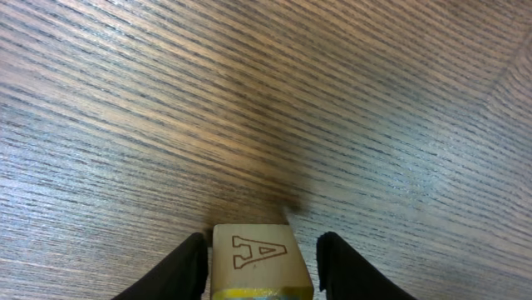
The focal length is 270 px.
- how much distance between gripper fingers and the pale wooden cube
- about 0.6 inches
